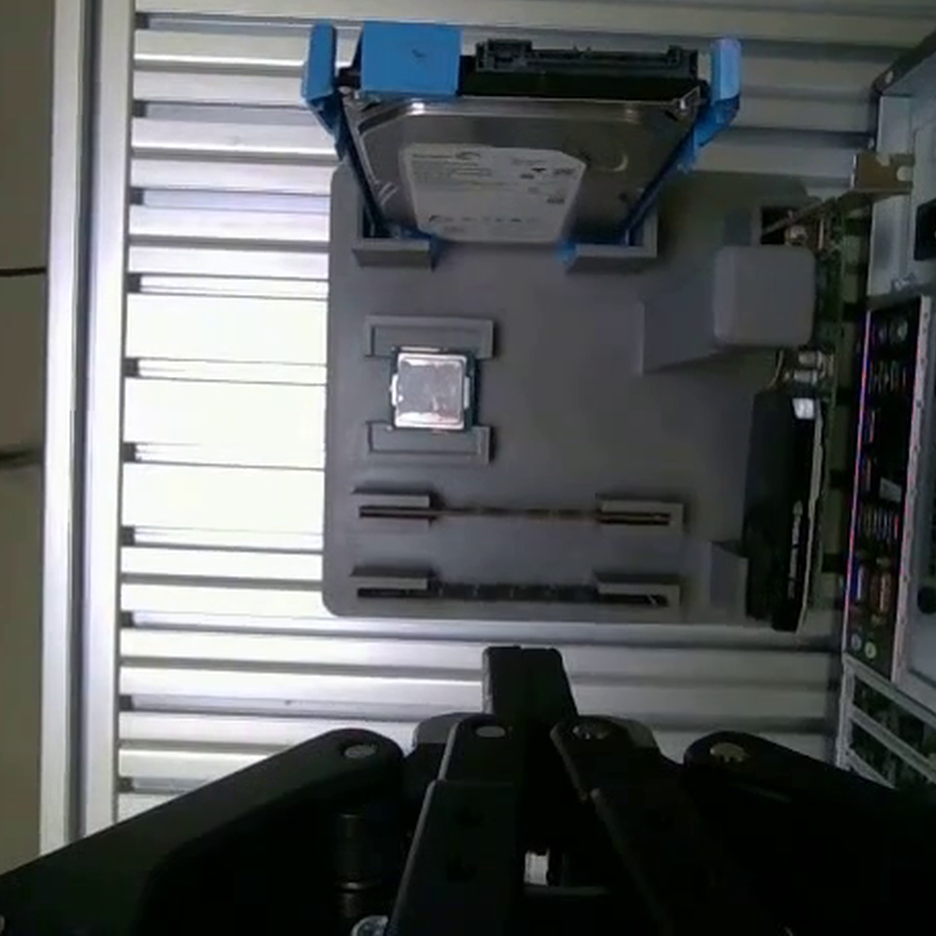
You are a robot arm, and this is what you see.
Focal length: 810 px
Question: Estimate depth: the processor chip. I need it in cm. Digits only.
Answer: 35.7

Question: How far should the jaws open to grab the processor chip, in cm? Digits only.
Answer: 3.5

